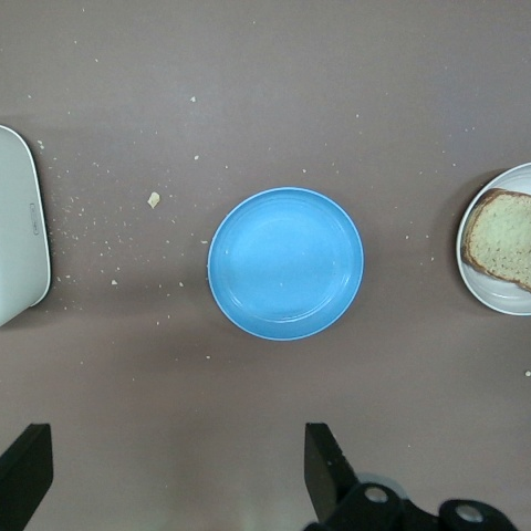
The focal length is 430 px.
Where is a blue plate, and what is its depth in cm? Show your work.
Position in the image: (285, 254)
Edges: (230, 319), (341, 208)
Span in the image = √((341 − 230)² + (319 − 208)²) = 157 px
Physical span ≈ 19.9 cm
Depth = focal length × physical span / span in the image = 430 × 19.9 / 157 = 54.5 cm
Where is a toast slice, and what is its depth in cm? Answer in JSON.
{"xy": [509, 238], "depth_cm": 54.0}
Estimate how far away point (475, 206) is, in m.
0.542
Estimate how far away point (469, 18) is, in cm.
50.8
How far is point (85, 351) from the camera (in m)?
0.592
